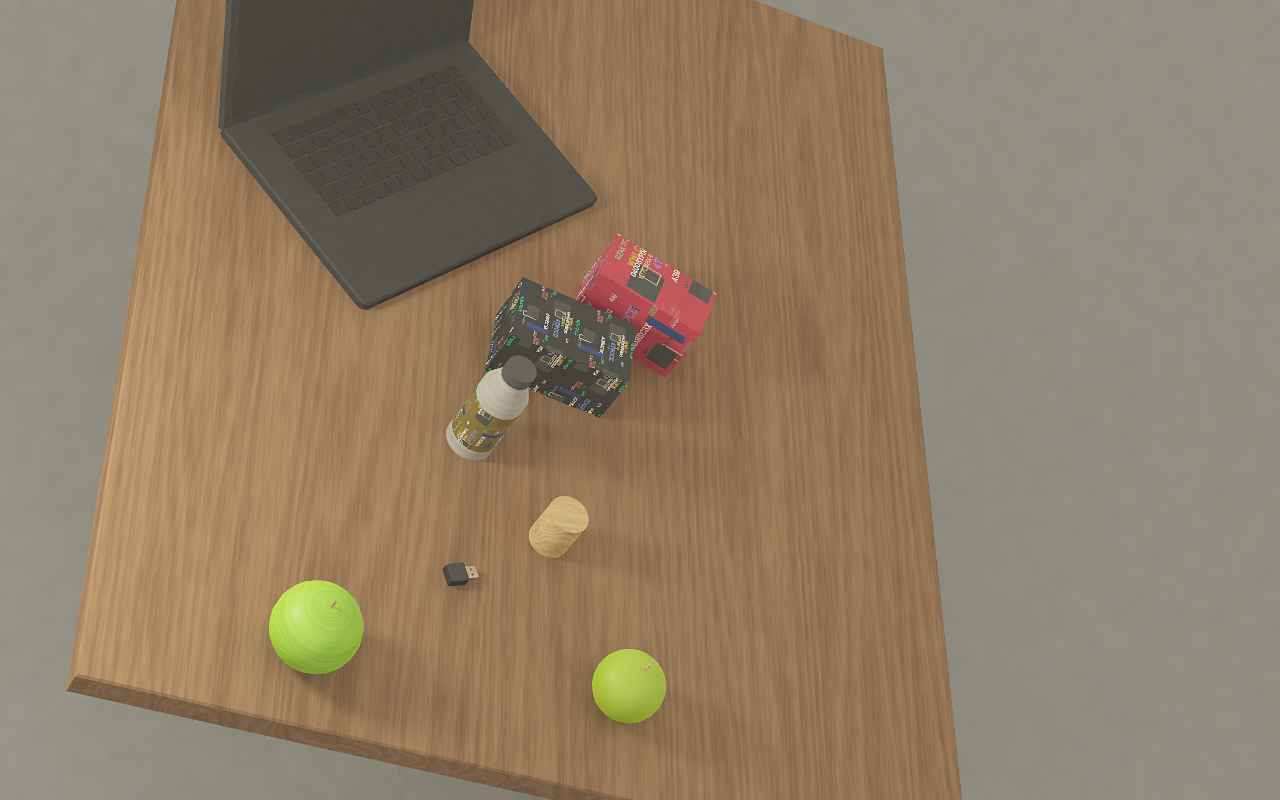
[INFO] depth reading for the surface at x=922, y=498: 247 cm
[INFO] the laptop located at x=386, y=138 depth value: 238 cm
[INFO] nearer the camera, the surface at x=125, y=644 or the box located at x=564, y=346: The surface at x=125, y=644
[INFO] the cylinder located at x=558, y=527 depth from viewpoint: 215 cm
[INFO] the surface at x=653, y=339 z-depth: 236 cm
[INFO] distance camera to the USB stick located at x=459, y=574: 211 cm
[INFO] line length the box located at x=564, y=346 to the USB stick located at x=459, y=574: 27 cm
